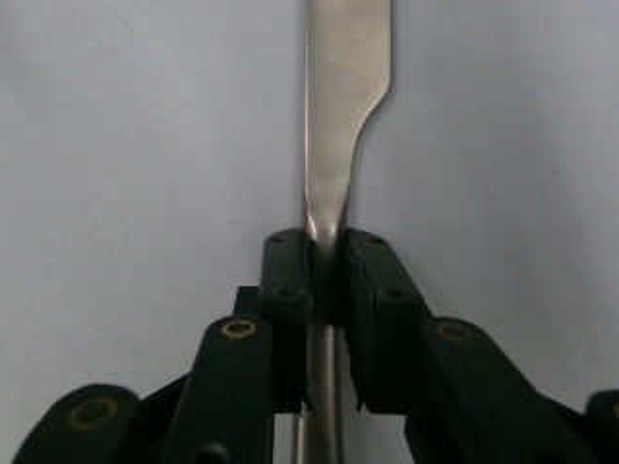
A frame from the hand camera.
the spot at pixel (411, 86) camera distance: 10.6 cm
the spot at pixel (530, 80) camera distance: 10.8 cm
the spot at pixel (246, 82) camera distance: 10.3 cm
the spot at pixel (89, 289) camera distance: 10.5 cm
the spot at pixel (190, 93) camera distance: 10.3 cm
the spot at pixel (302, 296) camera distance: 7.0 cm
